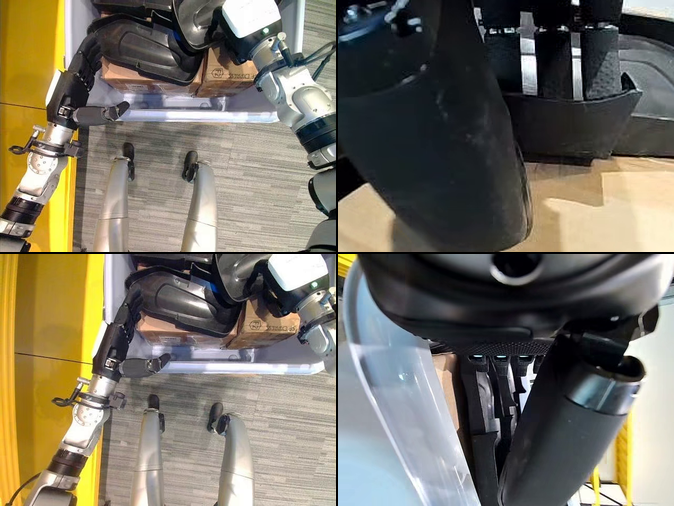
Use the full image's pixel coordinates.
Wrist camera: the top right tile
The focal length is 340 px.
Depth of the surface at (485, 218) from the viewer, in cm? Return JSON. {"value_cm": 8.4}
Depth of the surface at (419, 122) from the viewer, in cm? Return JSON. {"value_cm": 6.1}
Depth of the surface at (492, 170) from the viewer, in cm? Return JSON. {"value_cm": 7.7}
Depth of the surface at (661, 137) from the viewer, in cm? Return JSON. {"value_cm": 15.0}
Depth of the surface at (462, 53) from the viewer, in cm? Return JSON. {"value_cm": 6.2}
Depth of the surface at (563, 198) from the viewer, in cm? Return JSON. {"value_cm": 12.9}
